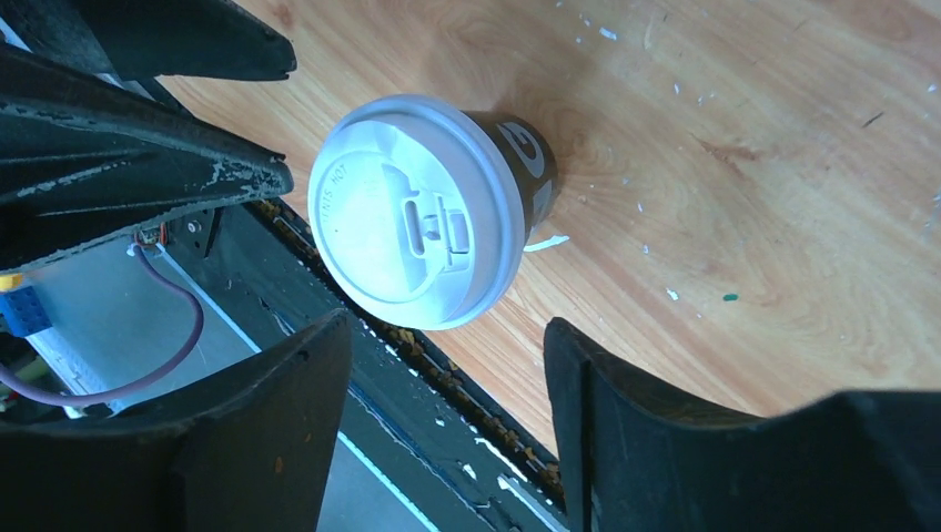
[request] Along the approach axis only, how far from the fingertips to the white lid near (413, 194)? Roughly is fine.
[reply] 4 centimeters
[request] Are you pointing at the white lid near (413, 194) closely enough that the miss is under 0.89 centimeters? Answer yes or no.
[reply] No
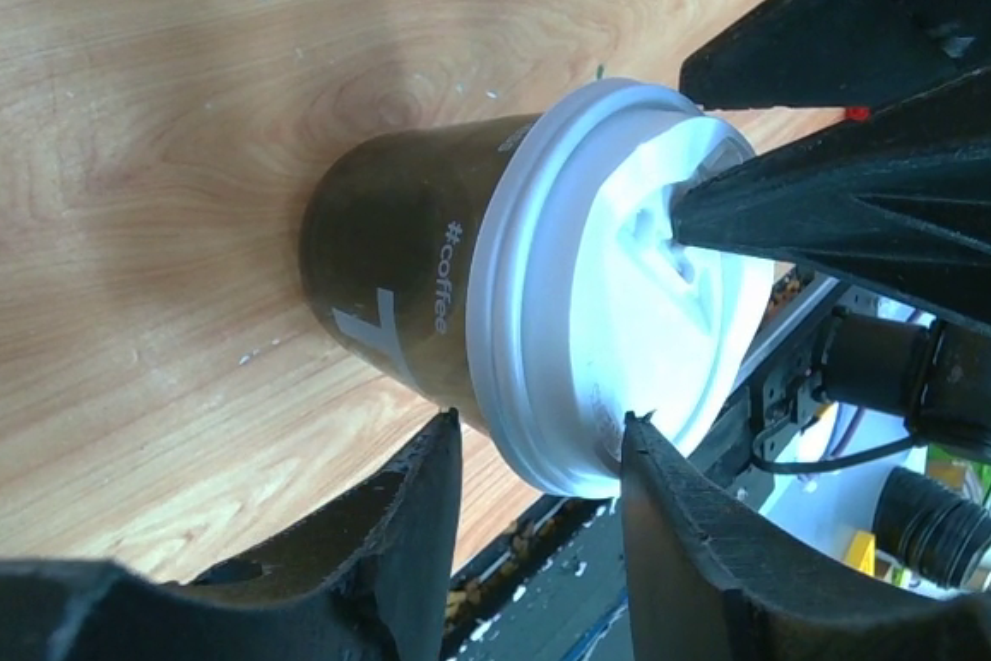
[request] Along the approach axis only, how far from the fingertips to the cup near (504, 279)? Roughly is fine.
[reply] 1 centimeter
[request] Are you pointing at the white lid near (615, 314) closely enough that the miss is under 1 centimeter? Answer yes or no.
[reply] No
